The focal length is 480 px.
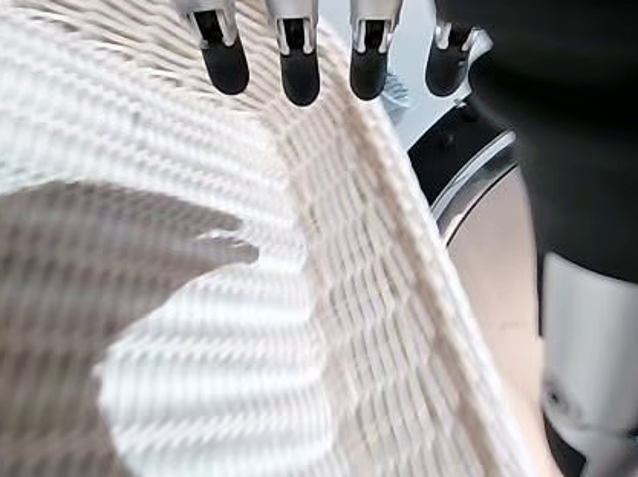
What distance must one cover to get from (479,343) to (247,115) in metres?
0.16

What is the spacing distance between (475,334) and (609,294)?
0.11 metres

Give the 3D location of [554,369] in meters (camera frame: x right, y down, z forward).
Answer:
(0.039, 0.022, 0.081)

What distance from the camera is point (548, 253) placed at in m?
0.07

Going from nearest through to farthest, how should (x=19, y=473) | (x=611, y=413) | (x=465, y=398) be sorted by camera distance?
1. (x=611, y=413)
2. (x=19, y=473)
3. (x=465, y=398)

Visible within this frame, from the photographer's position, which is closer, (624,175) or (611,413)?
(624,175)

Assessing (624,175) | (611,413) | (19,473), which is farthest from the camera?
(19,473)

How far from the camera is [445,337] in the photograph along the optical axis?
0.569 feet

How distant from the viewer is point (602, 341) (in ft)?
0.23

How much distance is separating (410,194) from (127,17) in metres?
0.14

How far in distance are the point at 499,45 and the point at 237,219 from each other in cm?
16.9

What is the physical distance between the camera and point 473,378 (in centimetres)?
16.4

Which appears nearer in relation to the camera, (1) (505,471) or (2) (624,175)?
(2) (624,175)

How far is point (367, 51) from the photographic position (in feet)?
0.50

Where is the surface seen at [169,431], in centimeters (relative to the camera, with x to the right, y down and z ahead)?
(-4.5, 5.8, 14.6)

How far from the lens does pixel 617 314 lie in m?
0.07

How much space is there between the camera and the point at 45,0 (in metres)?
0.18

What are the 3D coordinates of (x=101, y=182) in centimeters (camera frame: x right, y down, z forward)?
(-8.0, -2.1, 17.4)

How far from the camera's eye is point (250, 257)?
0.21 meters

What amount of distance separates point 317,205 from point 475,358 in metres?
0.10

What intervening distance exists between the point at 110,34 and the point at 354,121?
11.3cm

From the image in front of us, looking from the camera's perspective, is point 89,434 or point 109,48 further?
point 109,48

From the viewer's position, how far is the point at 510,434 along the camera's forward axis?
0.15 metres
